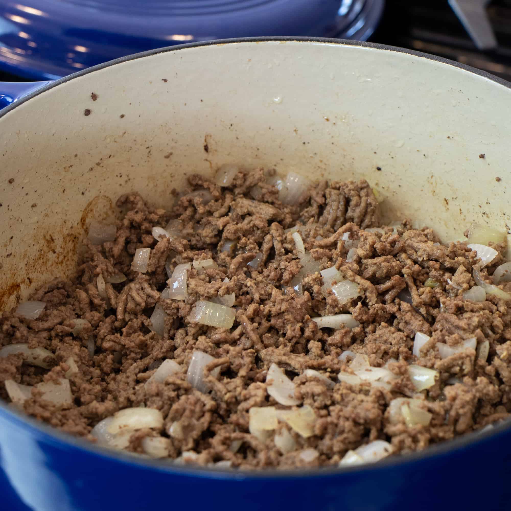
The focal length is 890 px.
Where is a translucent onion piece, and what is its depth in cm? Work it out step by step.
Pixel: (136, 419)
Opposite edges: (109, 423), (162, 417)
Apparent size = √((162 - 109)² + (423 - 417)²) = 53 px
Real size ≈ 2.3 cm
Distance from the camera = focal length × real size / apparent size = 890 × 2.3 / 53 = 38.6 cm
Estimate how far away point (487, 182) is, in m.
0.477
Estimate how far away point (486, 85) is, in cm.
45.3
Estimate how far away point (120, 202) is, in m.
0.506
